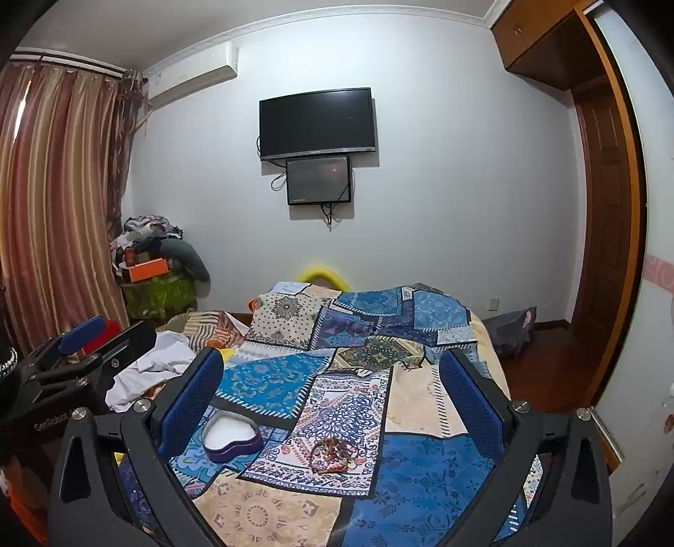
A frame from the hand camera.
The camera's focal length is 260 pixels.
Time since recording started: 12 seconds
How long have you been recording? 12 seconds
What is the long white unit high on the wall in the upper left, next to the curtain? It is a wall-mounted air conditioner.
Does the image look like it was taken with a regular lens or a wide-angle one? It looks like a wide-angle lens, since the edges of the room curve and the corners are dark.
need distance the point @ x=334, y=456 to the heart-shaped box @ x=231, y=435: 0.17 metres
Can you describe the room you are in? You are in a bedroom with a bed covered in a patchwork-patterned spread, facing a pale wall with a TV on it. Striped curtains and a pile of clothes and other things are on the left, and a brown wooden door is on the right. Your gripper's blue-padded fingers reach in from the bottom of the view.
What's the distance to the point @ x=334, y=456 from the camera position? 0.30 metres
